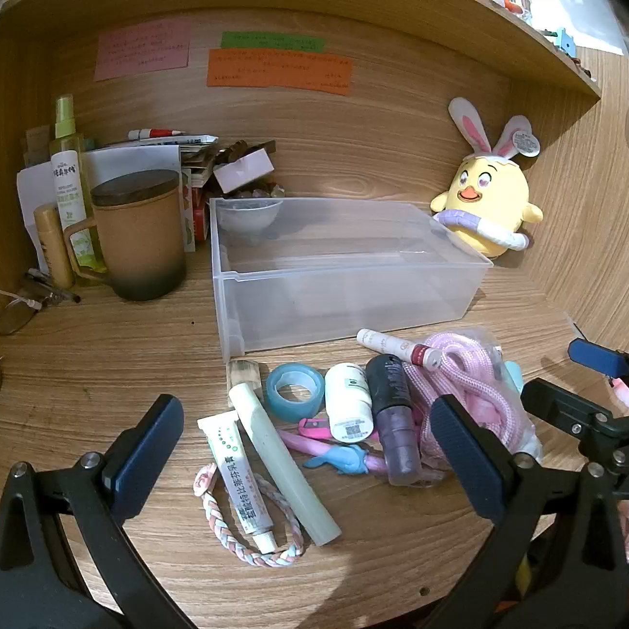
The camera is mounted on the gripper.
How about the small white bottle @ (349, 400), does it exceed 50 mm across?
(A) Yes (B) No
(B) No
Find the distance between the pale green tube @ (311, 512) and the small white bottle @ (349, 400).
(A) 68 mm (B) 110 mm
(A) 68 mm
